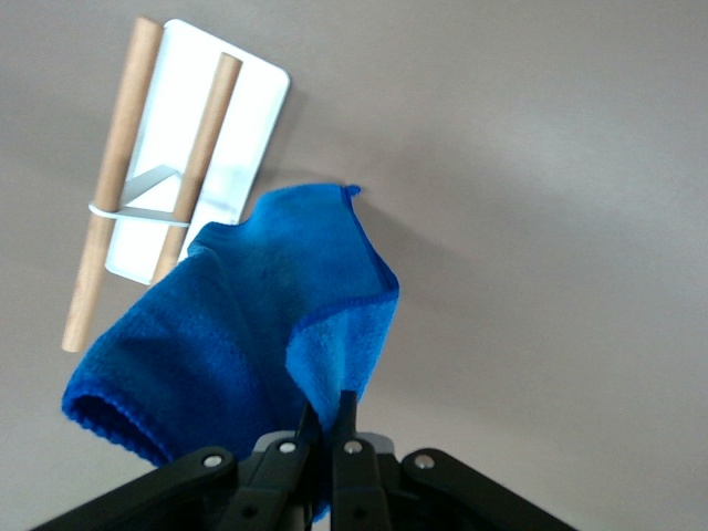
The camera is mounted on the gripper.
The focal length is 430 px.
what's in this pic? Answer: A black gripper is pinching a blue cloth that partly covers a white rounded panel with two wooden rods, all over a plain grey-beige surface.
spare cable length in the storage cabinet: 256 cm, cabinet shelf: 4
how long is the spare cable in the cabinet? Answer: The spare cable is 256 cm long.
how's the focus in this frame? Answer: A bit soft and grainy
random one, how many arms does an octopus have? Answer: An octopus has eight arms.
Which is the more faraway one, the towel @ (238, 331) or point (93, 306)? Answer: Point (93, 306)
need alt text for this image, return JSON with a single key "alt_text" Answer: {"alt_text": "Black gripper holding a blue cloth next to a white panel with two wooden rods on a plain grey surface"}
